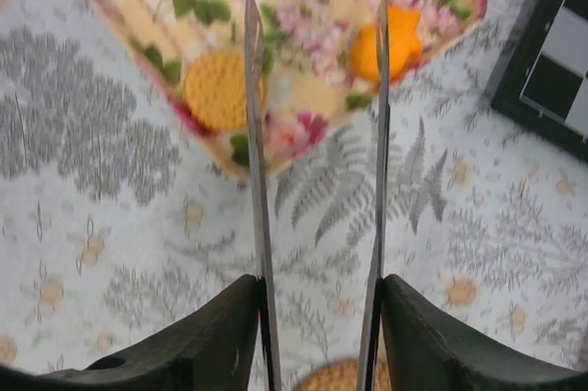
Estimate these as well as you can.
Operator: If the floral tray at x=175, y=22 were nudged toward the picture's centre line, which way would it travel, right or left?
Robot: right
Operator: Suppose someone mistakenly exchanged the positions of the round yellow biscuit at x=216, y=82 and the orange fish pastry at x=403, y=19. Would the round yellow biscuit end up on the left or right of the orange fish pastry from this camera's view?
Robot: right
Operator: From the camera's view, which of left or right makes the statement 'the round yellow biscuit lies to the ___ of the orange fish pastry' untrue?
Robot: right
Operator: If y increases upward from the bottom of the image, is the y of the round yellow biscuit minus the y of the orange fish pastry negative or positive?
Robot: negative
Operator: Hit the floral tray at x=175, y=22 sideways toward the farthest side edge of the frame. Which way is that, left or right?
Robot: right
